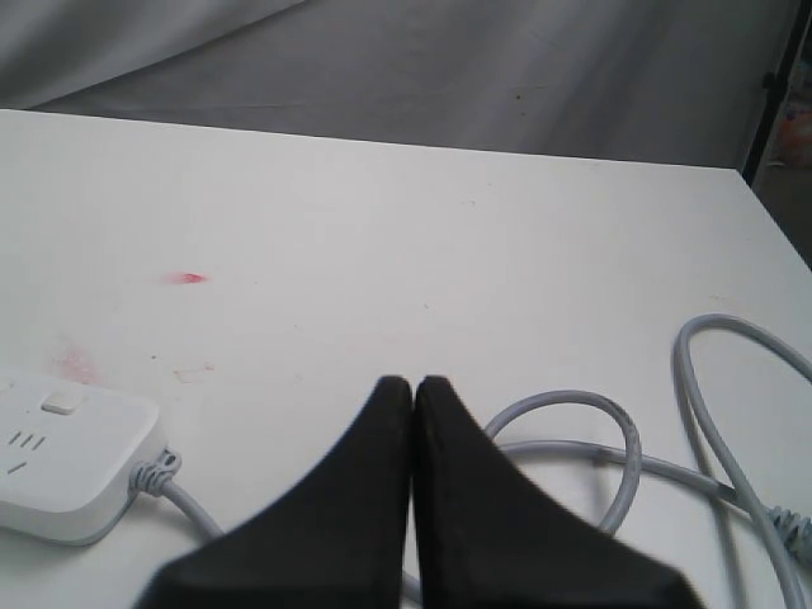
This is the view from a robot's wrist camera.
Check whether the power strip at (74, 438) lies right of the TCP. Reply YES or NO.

NO

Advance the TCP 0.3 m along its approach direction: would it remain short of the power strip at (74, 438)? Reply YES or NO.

NO

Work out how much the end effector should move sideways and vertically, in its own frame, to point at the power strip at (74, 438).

left 0.153 m; down 0.098 m

